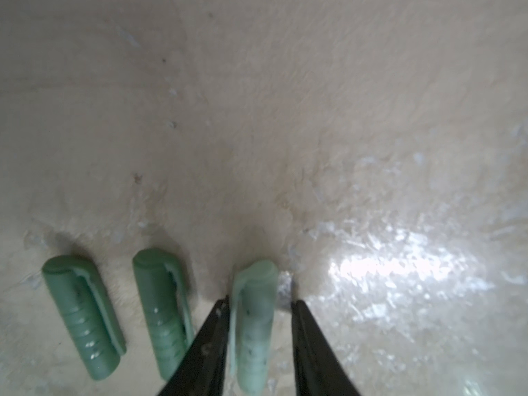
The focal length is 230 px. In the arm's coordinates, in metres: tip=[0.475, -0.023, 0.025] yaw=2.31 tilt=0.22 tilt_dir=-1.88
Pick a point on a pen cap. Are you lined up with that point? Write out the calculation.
Pen cap: at (253, 326)
Spot straight below the gripper: (258, 316)
Error right in the picture ≈ -0.002 m
Error up in the picture ≈ 0.004 m
Picture right, in the arm's axes = (cos(yaw), sin(yaw)) = (cos(2.31), sin(2.31)) = (-0.674, 0.739)
Picture up, in the arm's axes = (-sin(yaw), cos(yaw)) = (-0.739, -0.674)
Move = error right × picture right + error up × picture up = -0.002 × (-0.674, 0.739) + 0.004 × (-0.739, -0.674) = (-0.002, -0.004) m
Target = tip + move = (0.475, -0.023) + (-0.002, -0.004) = (0.473, -0.027) m
Distance to move = √((-0.002)² + (-0.004)²) = 0.004 m
Lined up (within 0.02 m)? 0.004 < 0.02, so yes
